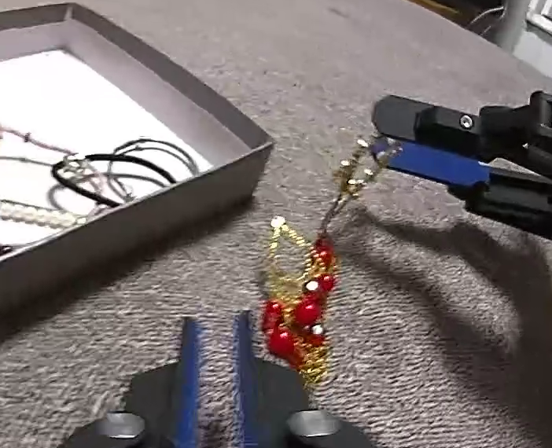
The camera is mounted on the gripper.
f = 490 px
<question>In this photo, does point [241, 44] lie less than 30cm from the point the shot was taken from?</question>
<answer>No.</answer>
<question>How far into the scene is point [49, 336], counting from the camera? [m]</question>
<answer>0.148m.</answer>
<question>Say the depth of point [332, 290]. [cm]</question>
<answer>21.1cm.</answer>
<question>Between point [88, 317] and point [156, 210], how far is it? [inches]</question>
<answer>1.9in.</answer>
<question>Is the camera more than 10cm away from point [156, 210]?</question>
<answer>Yes.</answer>
